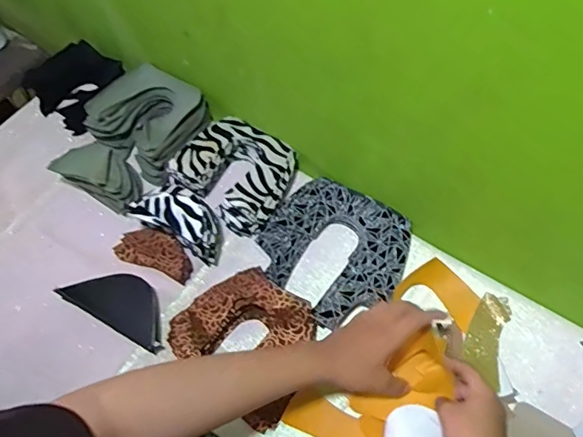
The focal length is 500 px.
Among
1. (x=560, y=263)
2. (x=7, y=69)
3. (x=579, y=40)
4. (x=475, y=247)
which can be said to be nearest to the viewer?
(x=579, y=40)

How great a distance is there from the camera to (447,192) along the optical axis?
574mm

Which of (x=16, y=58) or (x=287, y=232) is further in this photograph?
(x=16, y=58)

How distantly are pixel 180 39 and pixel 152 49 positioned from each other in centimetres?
10.1

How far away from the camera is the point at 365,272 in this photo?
641 mm

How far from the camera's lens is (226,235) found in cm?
71.2

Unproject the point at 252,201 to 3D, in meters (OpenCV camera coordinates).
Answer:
(-0.052, -0.023, 0.683)

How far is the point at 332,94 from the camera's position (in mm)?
630

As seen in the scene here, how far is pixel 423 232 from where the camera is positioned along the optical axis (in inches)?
26.19

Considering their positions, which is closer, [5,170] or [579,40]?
[579,40]

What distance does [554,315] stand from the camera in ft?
2.048

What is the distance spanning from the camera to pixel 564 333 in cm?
61.0

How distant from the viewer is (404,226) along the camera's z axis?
669 millimetres

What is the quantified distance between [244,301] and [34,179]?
0.399 meters

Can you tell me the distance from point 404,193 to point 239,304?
0.832ft

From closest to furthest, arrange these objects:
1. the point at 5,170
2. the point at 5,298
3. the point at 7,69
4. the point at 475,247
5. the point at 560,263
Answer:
1. the point at 560,263
2. the point at 475,247
3. the point at 5,298
4. the point at 5,170
5. the point at 7,69

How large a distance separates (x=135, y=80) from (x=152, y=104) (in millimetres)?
44

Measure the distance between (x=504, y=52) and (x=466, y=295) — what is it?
0.344 meters

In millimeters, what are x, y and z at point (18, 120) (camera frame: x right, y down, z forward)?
(-445, -161, 851)

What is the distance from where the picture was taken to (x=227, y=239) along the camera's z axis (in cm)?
71.1

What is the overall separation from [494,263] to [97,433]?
0.487m

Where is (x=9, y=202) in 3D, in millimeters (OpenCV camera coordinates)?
(-421, -24, 779)

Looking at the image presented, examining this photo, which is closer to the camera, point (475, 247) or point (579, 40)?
point (579, 40)
